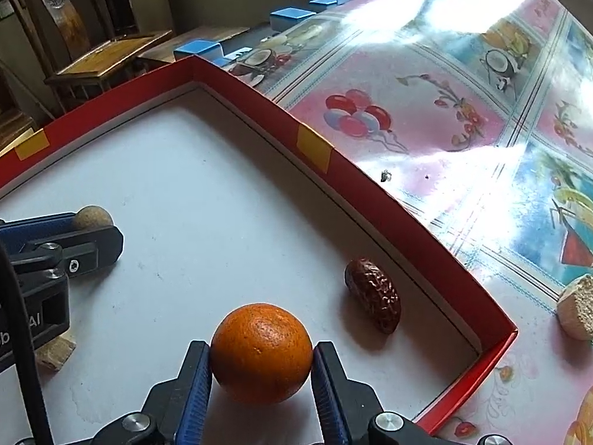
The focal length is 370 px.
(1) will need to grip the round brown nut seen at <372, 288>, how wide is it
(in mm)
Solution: 15 mm
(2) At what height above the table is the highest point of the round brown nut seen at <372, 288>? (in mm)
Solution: 22 mm
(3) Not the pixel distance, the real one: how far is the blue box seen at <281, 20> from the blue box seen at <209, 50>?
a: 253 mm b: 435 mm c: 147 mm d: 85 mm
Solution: d
